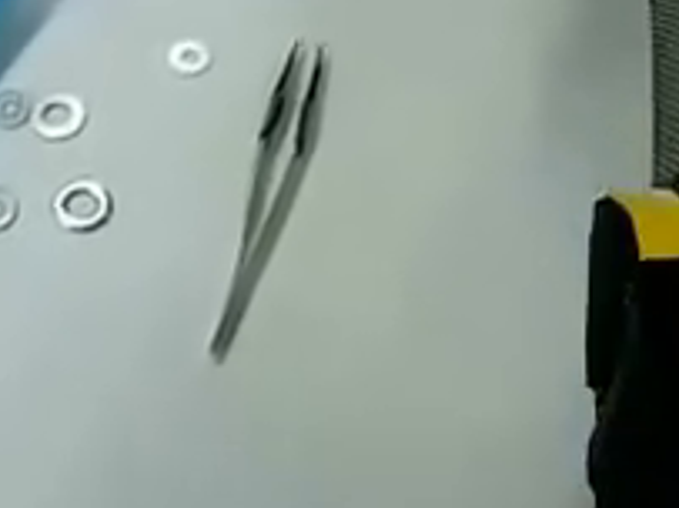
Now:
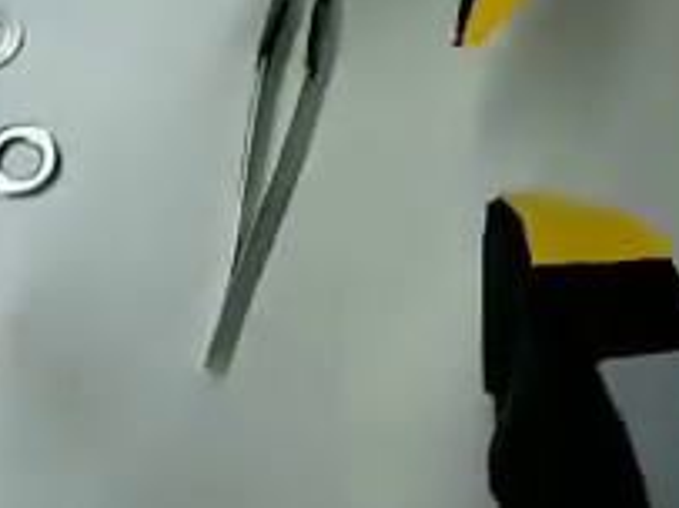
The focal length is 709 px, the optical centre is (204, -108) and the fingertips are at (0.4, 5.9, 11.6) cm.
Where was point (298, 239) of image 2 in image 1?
[282, 267]
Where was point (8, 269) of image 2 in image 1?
[68, 282]
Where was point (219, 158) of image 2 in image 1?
[227, 209]
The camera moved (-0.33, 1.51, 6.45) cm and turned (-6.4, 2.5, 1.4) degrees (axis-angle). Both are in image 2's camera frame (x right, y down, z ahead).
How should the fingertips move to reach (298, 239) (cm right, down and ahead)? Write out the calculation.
In image 1: (282, 267)
Lens distortion: too large to triangulate
Depth by eye ≈ 14.4 cm
Right of the camera ≈ 2.1 cm
Down from the camera ≈ 7.8 cm
From the fingertips = (right, down, depth) - fingertips = (2.1, 7.8, 14.4) - (0.4, 5.9, 11.6) = (1.7, 1.9, 2.8) cm
If I closed now, would that point be between the fingertips? no
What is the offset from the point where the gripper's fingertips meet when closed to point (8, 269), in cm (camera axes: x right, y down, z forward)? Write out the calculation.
In image 1: (68, 282)
Lens distortion: too large to triangulate
Depth by eye ≈ 13.8 cm
Right of the camera ≈ -4.4 cm
Down from the camera ≈ 8.4 cm
From the fingertips = (right, down, depth) - fingertips = (-4.4, 8.4, 13.8) - (0.4, 5.9, 11.6) = (-4.8, 2.5, 2.2) cm
If I closed now, would that point be between the fingertips? no
